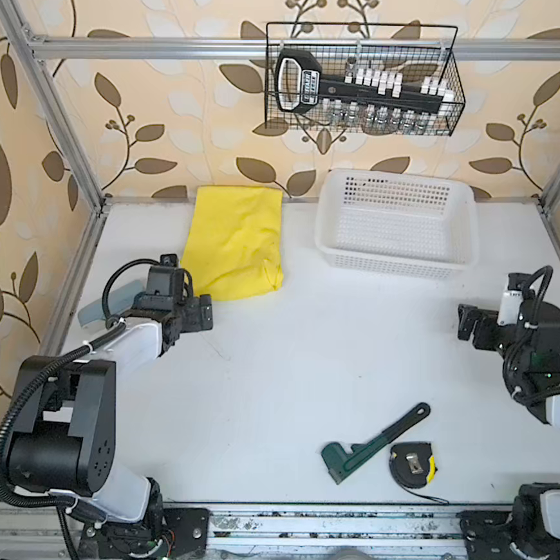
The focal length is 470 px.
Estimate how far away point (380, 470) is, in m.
0.82
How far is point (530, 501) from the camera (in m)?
0.68
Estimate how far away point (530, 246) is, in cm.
114.2
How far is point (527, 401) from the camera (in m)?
0.66
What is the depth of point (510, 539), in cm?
74.1
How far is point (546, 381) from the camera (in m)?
0.65
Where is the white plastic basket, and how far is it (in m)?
(383, 221), 1.187 m
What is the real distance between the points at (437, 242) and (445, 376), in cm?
34.1
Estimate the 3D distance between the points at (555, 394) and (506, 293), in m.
0.22
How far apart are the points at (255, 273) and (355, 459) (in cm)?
42.3
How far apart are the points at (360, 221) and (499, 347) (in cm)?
49.7
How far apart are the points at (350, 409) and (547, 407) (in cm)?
37.7
